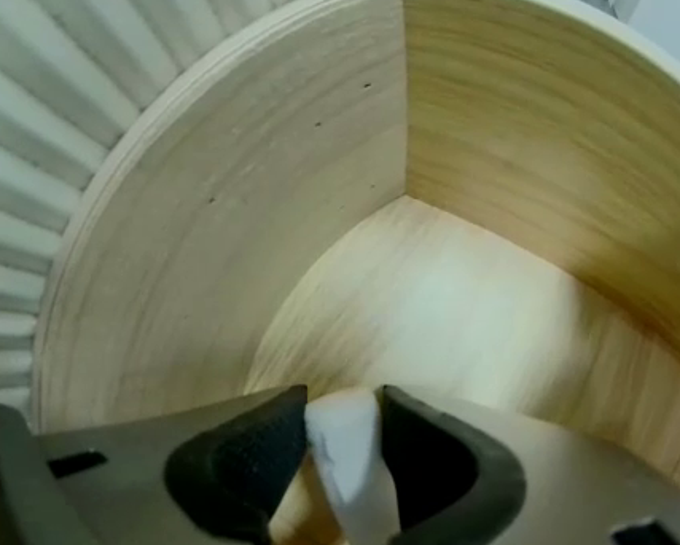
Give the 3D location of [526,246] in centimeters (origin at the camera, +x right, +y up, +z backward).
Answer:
(9.1, 1.3, -9.9)

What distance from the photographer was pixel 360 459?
0.086 meters

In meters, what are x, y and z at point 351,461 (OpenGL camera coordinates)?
(0.004, -0.078, -0.085)

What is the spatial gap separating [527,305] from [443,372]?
0.168ft

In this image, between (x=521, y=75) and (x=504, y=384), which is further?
(x=504, y=384)

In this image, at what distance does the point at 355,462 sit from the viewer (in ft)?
0.280

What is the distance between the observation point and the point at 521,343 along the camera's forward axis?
0.093 metres

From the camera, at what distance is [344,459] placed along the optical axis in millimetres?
85

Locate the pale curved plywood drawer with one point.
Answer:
(554, 185)

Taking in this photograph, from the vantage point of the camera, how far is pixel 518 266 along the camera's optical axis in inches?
3.96

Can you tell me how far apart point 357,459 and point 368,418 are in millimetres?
19

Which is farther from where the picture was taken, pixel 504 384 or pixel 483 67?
pixel 504 384

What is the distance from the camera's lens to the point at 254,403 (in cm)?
8.0

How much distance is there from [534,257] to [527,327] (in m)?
0.035

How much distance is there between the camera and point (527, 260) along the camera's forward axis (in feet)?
0.328

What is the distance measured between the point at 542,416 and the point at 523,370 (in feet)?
0.087

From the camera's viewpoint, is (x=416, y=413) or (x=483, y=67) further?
(x=416, y=413)

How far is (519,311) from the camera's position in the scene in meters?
0.096
